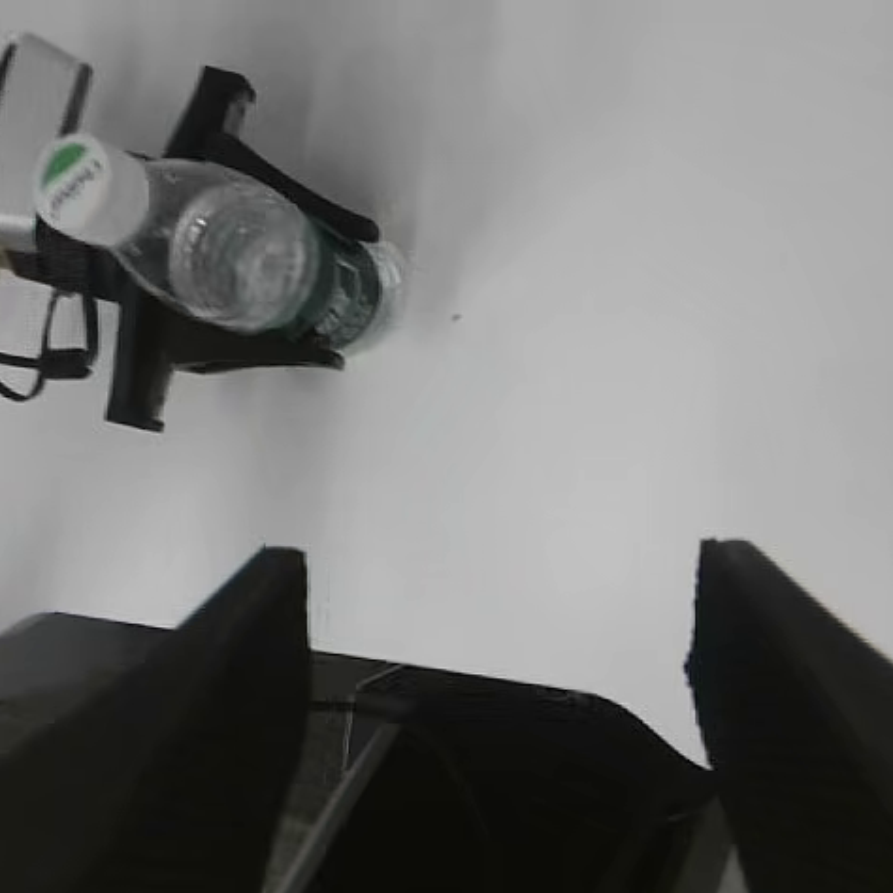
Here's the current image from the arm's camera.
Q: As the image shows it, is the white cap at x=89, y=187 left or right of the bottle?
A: Left.
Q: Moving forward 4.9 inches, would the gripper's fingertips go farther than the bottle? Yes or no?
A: No.
